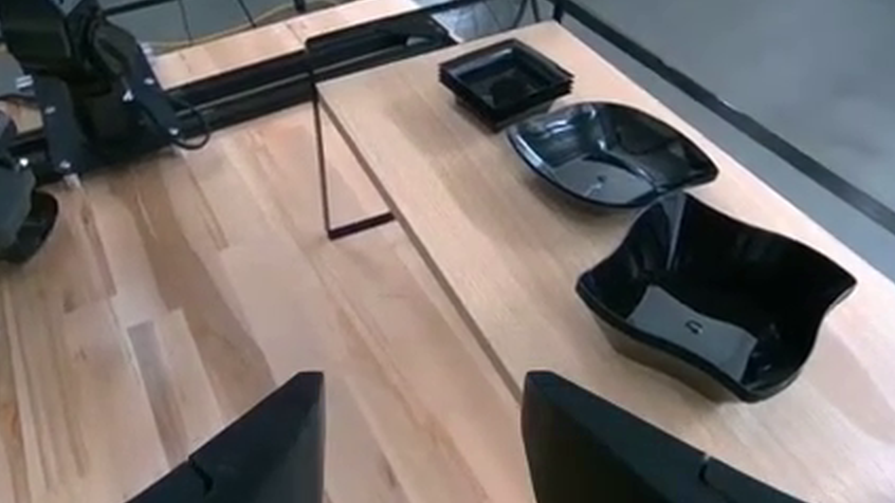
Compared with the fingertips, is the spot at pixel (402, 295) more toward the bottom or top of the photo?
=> The spot at pixel (402, 295) is nearer the top of the photo than the fingertips.
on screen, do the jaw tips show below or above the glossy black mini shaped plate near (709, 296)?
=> The jaw tips appear below the glossy black mini shaped plate near (709, 296) in the shot.
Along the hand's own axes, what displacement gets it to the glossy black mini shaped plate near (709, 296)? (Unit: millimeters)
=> Using the gripper's own axes, the move from the fingertips to the glossy black mini shaped plate near (709, 296) is 150 mm right, 65 mm down and 203 mm forward.
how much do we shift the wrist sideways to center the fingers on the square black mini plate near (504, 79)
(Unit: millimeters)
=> For the square black mini plate near (504, 79): 77 mm right.
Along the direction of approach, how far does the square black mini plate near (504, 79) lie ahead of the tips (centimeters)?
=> Around 36.6 cm forward.
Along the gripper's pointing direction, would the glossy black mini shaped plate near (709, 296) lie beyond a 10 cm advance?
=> Yes.
